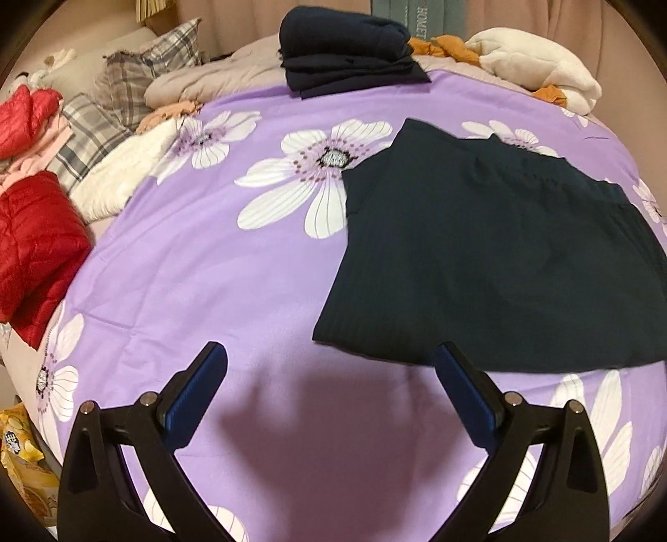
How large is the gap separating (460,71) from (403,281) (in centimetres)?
59.2

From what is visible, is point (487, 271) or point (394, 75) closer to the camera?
point (487, 271)

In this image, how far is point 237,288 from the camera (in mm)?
207

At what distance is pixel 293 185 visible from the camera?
0.279m

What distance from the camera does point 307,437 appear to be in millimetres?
137

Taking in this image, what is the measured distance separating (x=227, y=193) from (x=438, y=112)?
400 mm

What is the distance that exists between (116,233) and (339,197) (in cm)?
32.0

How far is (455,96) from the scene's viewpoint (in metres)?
0.426

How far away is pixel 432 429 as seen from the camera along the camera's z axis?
131 mm

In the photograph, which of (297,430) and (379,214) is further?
(379,214)

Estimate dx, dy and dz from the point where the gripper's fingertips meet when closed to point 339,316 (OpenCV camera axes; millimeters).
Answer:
(3, -6, 36)

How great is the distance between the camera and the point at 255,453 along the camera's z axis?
0.429ft

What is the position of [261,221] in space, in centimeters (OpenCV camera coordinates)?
(-7.4, -5.2, 25.0)

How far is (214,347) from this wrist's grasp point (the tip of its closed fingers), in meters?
0.060

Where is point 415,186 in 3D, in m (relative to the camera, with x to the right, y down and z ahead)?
(0.078, -0.082, 0.227)

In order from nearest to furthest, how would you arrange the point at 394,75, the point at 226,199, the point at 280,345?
the point at 280,345, the point at 226,199, the point at 394,75

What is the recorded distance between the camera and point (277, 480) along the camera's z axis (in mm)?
120

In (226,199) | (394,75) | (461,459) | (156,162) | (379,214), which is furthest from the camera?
(394,75)

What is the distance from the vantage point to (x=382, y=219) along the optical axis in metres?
0.208

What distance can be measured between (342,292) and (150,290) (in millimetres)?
195

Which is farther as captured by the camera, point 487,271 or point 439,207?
point 439,207

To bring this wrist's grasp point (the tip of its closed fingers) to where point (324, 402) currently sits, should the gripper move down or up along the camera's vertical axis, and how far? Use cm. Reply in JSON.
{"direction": "down", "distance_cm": 4.9}

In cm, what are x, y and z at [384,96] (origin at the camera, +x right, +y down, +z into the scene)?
(10.2, -36.2, 43.0)

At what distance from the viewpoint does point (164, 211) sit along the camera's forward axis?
0.277m

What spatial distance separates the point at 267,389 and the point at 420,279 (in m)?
0.137

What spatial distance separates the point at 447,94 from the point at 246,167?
466mm

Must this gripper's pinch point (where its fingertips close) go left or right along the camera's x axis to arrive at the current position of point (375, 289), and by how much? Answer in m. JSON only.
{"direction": "right", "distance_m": 0.030}
